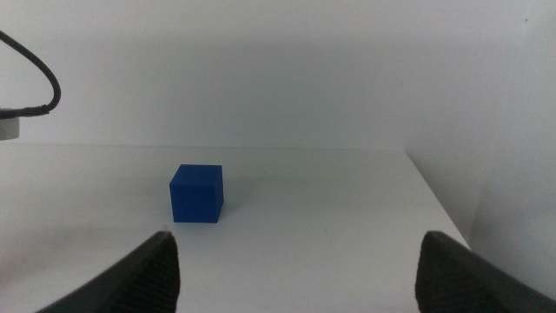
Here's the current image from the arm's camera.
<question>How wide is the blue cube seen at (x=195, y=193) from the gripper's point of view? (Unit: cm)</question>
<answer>6.1 cm</answer>
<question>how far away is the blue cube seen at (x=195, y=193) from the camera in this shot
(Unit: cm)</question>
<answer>43.8 cm</answer>
